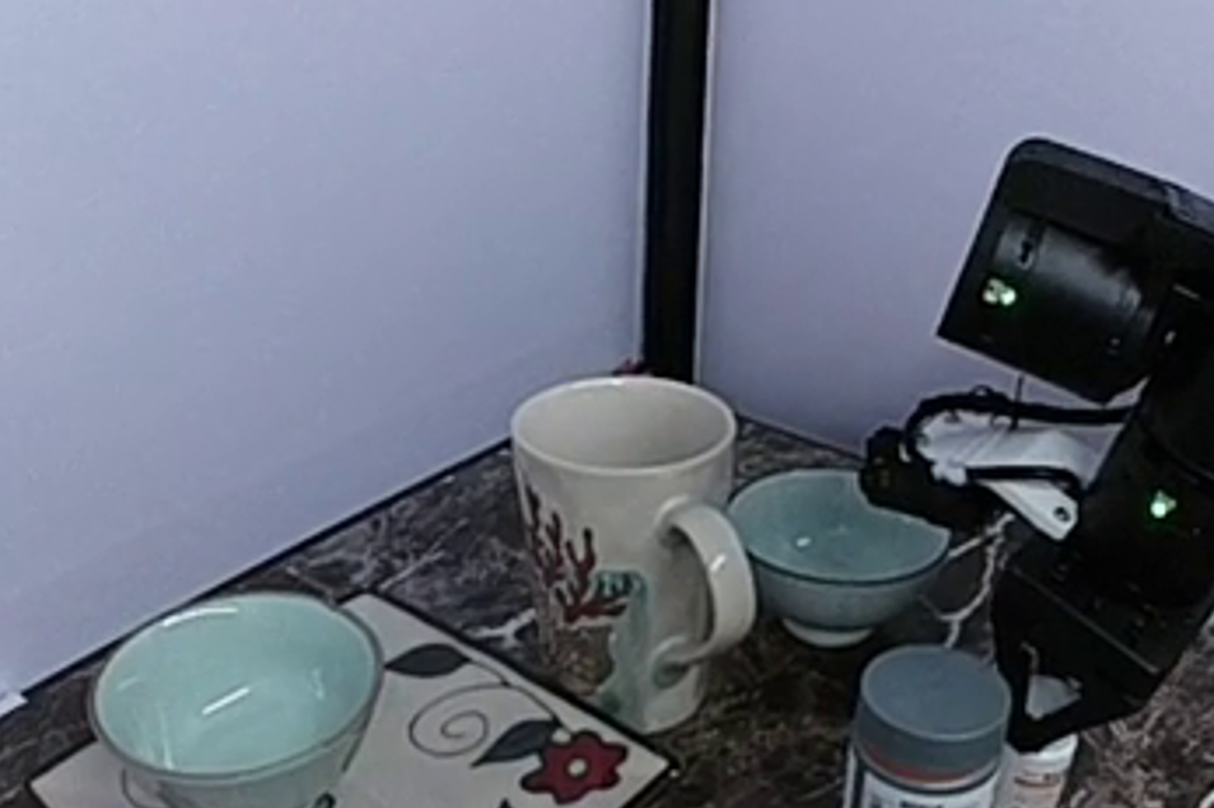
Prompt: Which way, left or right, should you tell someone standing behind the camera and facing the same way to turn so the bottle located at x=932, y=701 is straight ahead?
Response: right

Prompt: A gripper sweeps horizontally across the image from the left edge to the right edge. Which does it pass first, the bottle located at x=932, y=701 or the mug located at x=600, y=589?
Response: the mug

